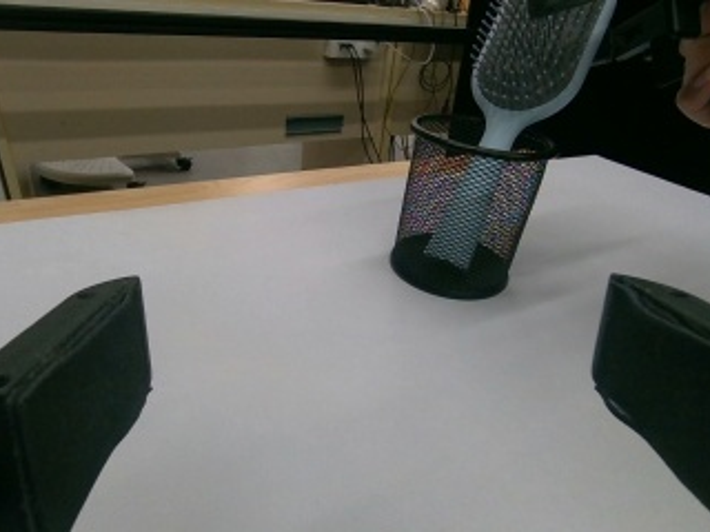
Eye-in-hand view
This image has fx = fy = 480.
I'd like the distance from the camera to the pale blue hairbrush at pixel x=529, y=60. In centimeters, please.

30.8 centimeters

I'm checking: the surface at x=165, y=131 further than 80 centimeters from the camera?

yes

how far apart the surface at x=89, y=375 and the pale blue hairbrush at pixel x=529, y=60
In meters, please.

0.317 meters

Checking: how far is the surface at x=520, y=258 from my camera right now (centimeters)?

37.7 centimeters

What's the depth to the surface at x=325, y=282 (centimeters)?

31.2 centimeters

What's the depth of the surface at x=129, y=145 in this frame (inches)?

51.5 inches

